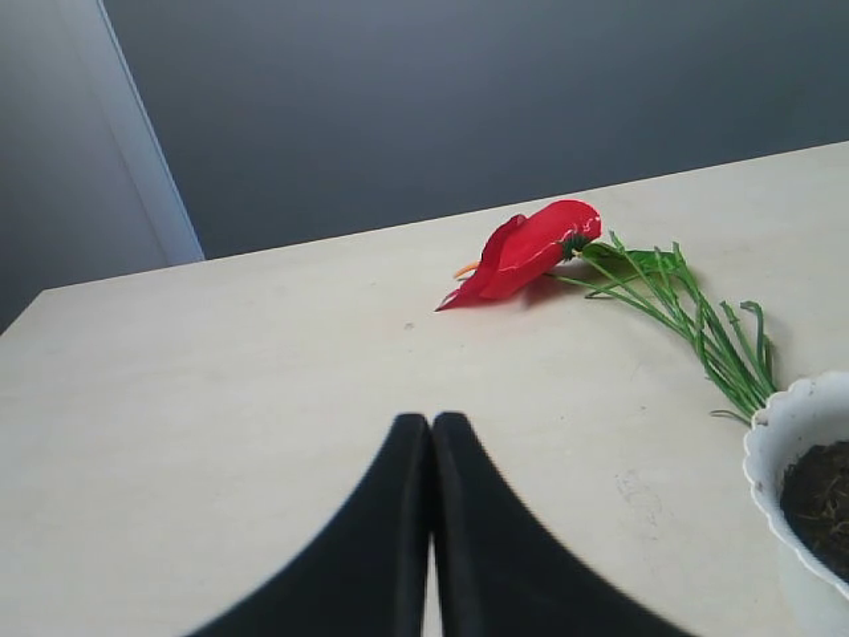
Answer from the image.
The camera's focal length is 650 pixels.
Estimate the distance that separates the red flower at (532, 247) and the pot at (803, 431).
Answer:
27.0 centimeters
How long is the red flower, measured along its longest visible side?
Answer:
15.7 centimeters
Of the red flower and the pot, which lies nearer to the camera?
Answer:
the pot
